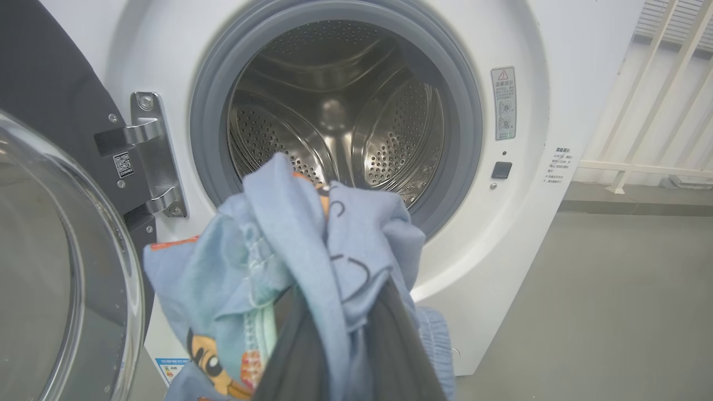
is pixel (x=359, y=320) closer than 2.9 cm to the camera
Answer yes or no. no
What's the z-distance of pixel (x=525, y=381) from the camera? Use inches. 22.1 in
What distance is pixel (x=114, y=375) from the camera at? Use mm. 173 mm
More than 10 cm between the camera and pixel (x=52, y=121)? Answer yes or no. yes
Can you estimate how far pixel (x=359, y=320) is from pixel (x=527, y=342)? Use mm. 788 mm
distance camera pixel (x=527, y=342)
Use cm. 64.9 cm
